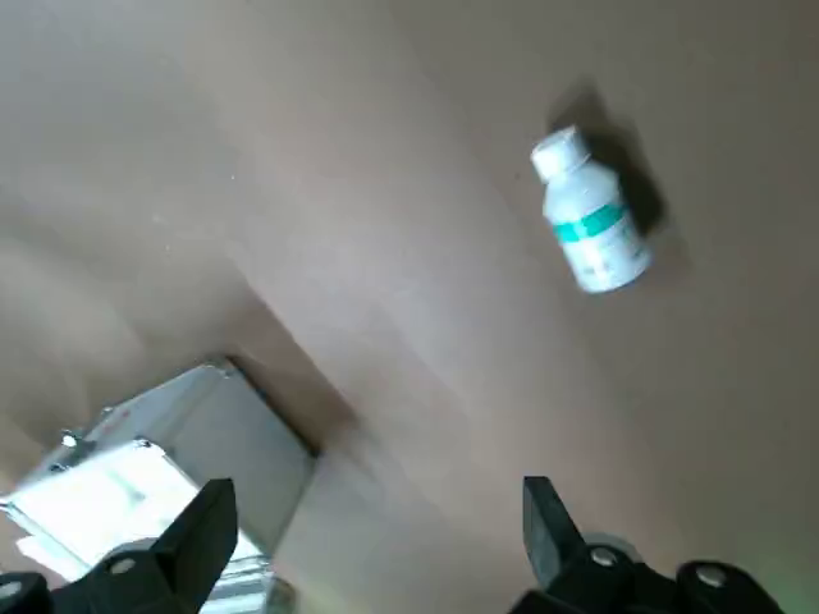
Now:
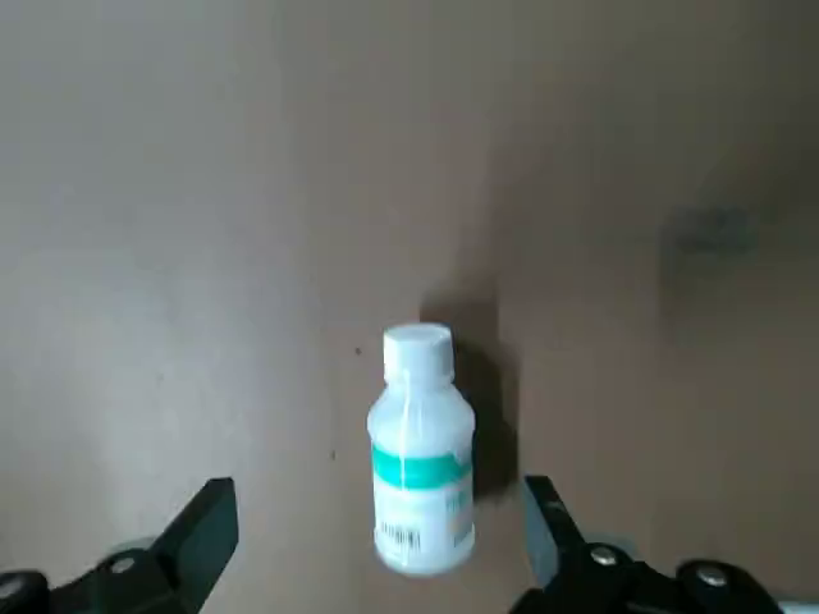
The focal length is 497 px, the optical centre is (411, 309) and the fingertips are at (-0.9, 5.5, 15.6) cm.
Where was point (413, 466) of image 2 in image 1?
[587, 221]
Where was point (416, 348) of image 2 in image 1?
[556, 150]
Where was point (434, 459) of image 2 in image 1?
[599, 211]
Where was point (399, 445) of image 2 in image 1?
[572, 214]
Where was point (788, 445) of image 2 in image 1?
out of view
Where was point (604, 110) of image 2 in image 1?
out of view
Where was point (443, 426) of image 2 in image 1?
[595, 188]
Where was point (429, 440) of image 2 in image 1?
[590, 201]
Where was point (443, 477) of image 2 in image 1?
[610, 220]
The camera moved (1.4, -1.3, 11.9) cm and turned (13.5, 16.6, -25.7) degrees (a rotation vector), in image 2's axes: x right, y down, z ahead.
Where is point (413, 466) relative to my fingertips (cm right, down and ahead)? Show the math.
Same point in image 1: (587, 221)
Lens distortion: small
Without the rotation = (587, 221) rotated by (-13.5, -16.6, 25.7) degrees = (434, 387)
Disparity in y = 387 − 466 = -79 px
Pixels from centre = 387 − 309 = 78 px
Depth = (focal length × move down − pixels from centre × move ahead) ÷ disparity = (497 × (-1.3) − 78 × 11.9) ÷ (-79) = (-646.1 − 928.2) ÷ (-79) = -1574.3 ÷ (-79) = 19.9 cm
Right of the camera = (x − centre x) × depth ÷ focal length = (413 − 411) × 19.9 ÷ 497 = 0.1 cm
Down from the camera = (y − centre y) × depth ÷ focal length = (466 − 309) × 19.9 ÷ 497 = 6.3 cm
Offset = (right, down, depth) − fingertips = (0.1, 6.3, 19.9) − (-0.9, 5.5, 15.6) = (1.0, 0.8, 4.3) cm
Between the fingers? no
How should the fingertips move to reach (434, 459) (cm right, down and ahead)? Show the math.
Same point in image 1: (599, 211)
Lens distortion: small
Without the rotation = (599, 211) rotated by (-13.5, -16.6, 25.7) degrees = (447, 383)
Disparity in y = 383 − 459 = -76 px
Pixels from centre = 383 − 309 = 74 px
Depth = (focal length × move down − pixels from centre × move ahead) ÷ disparity = (497 × (-1.3) − 74 × 11.9) ÷ (-76) = (-646.1 − 880.6) ÷ (-76) = -1526.7 ÷ (-76) = 20.1 cm
Right of the camera = (x − centre x) × depth ÷ focal length = (434 − 411) × 20.1 ÷ 497 = 0.9 cm
Down from the camera = (y − centre y) × depth ÷ focal length = (459 − 309) × 20.1 ÷ 497 = 6.1 cm
Offset = (right, down, depth) − fingertips = (0.9, 6.1, 20.1) − (-0.9, 5.5, 15.6) = (1.8, 0.6, 4.5) cm
Between the fingers? no
